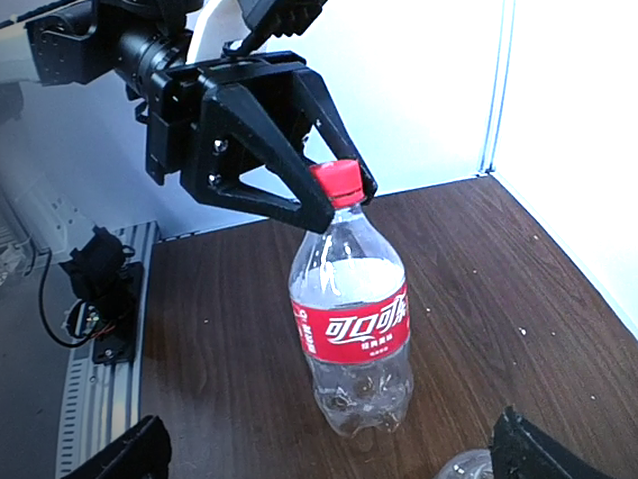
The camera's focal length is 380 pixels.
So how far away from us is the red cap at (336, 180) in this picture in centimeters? 16.9 cm.
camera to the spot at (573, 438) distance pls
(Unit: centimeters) 34.3 cm.
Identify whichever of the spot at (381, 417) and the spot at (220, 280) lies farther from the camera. The spot at (220, 280).
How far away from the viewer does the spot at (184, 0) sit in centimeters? 18.9 cm.
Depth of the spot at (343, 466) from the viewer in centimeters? 36.5 cm.
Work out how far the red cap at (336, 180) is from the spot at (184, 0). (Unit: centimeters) 14.8 cm.
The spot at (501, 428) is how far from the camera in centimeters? 8.7 cm.
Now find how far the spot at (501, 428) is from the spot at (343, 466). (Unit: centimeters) 34.0 cm.
